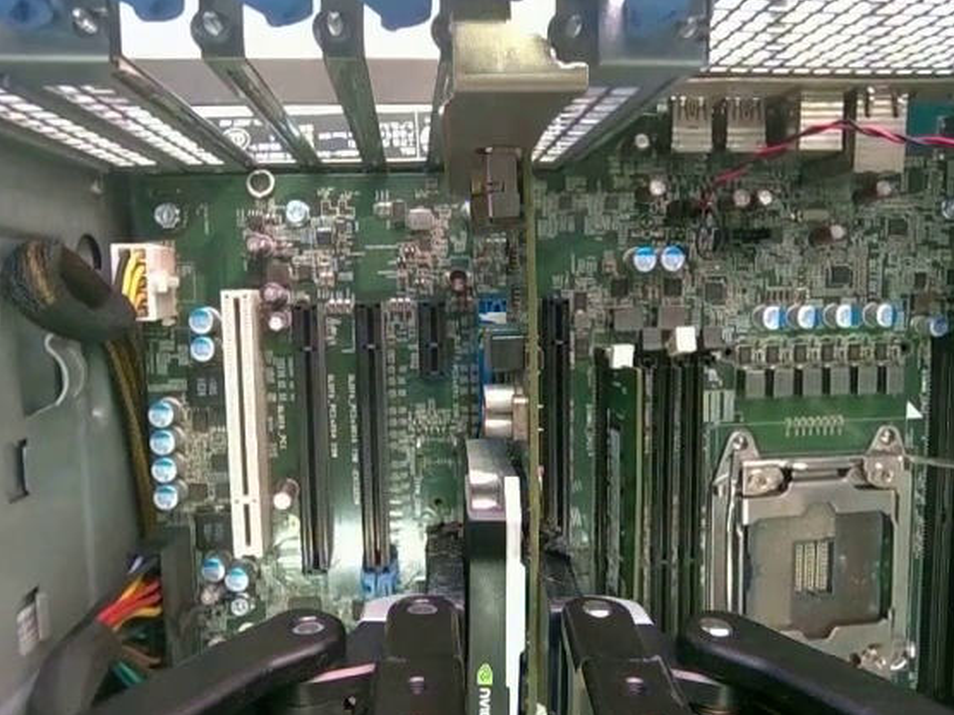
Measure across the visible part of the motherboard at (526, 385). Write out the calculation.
True size ~ 27.6 cm
Opposite edges: (148, 364), (931, 408)
Apparent size = sqrt((931 - 148)**2 + (408 - 364)**2) = 784 px
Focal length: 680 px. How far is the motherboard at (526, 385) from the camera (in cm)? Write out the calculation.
Distance = focal length * true size / apparent size = 680 * 27.6 / 784 = 23.9 cm
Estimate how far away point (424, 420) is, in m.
0.230
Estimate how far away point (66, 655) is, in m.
0.169
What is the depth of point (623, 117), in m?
0.157
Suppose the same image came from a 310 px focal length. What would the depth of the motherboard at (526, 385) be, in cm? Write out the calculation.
Distance = focal length * true size / apparent size = 310 * 27.6 / 784 = 10.9 cm
